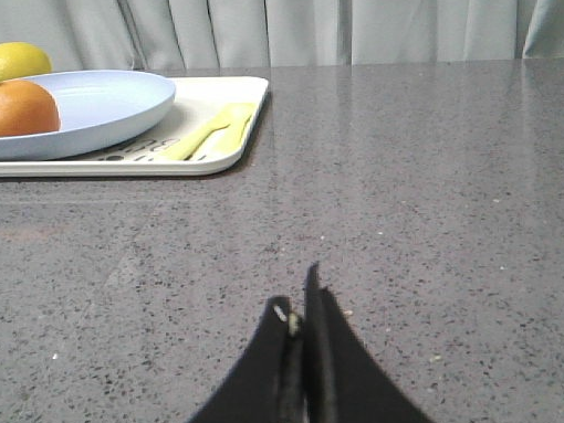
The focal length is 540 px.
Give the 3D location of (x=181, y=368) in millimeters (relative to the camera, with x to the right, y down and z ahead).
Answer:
(-42, 65, 231)

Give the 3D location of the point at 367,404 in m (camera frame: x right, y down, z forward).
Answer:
(0.011, 0.026, 0.074)

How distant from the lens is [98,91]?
23.31 inches

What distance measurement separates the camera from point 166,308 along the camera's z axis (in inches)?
10.49

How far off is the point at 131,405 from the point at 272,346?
0.146 meters

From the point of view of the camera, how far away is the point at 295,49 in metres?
0.729

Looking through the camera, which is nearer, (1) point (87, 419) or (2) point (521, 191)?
(1) point (87, 419)

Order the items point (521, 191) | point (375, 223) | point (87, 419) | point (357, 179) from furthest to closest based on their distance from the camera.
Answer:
point (357, 179)
point (521, 191)
point (375, 223)
point (87, 419)

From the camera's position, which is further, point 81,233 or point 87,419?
point 81,233

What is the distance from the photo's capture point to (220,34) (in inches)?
28.86

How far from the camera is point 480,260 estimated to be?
0.955 feet

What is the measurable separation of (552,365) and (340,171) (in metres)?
0.216

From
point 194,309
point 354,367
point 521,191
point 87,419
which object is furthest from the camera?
point 521,191

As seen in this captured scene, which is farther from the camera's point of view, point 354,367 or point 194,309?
point 194,309

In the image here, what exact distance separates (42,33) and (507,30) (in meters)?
0.618

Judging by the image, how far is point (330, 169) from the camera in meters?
0.409

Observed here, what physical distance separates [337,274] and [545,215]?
14.2 centimetres

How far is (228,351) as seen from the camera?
0.781 ft

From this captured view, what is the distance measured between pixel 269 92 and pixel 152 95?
0.136 meters

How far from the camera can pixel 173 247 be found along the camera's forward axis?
1.037ft

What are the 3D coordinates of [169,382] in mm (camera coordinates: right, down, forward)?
(-45, 69, 224)

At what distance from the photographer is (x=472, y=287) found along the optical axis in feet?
0.884

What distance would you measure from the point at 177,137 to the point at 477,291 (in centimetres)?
30.7
